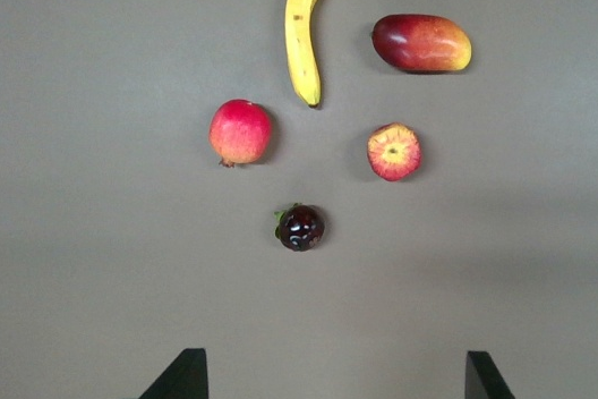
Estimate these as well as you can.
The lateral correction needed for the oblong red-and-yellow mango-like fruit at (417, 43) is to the right.
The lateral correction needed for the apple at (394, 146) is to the right.
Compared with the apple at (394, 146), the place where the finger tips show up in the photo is lower.
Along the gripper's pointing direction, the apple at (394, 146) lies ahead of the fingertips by 37 cm.
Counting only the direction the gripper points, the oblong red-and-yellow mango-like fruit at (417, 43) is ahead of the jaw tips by 37 cm.
